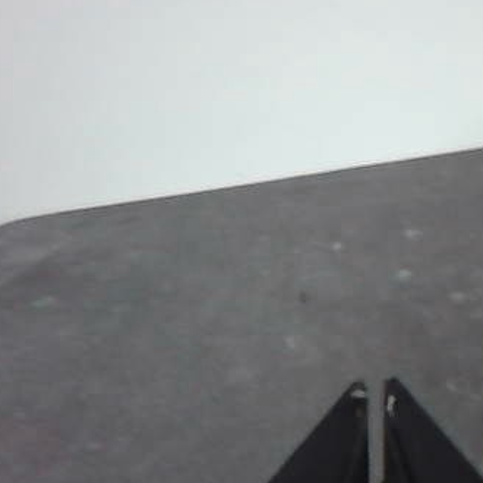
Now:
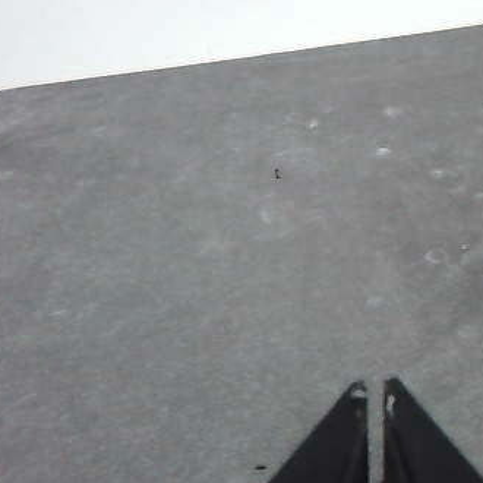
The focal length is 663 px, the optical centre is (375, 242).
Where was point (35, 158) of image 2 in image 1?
[75, 284]
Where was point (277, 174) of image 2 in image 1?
[303, 299]
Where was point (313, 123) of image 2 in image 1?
[337, 246]
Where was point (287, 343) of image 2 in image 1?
hidden
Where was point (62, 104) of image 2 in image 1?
[100, 229]
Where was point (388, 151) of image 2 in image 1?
[410, 274]
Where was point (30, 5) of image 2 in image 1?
[75, 138]
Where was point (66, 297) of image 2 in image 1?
[101, 429]
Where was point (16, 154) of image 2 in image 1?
[57, 280]
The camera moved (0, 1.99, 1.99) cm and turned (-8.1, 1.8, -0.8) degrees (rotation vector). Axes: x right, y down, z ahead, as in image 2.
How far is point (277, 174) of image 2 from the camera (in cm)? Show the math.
Same point in image 1: (303, 299)
Lens distortion: small
With the camera's turn undone = (303, 299) rotated by (8.1, -1.8, 0.8) degrees = (282, 204)
Shift in y = 204 - 174 = 30 px
Pixels from centre = 204 - 242 = -38 px
Depth = (focal length × move down - pixels from centre × move ahead) / shift = (663 × 1.99 - (-38) × 1.99) / 30 = (1319.37 - (-75.62)) / 30 = 1394.99 / 30 = 46.5 cm
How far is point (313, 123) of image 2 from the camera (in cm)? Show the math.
Same point in image 1: (337, 246)
Lens distortion: small
With the camera's turn undone = (337, 246) rotated by (8.1, -1.8, 0.8) degrees = (316, 151)
Shift in y = 151 - 123 = 28 px
Pixels from centre = 151 - 242 = -91 px
Depth = (focal length × move down - pixels from centre × move ahead) / shift = (663 × 1.99 - (-91) × 1.99) / 28 = (1319.37 - (-181.09)) / 28 = 1500.46 / 28 = 53.6 cm
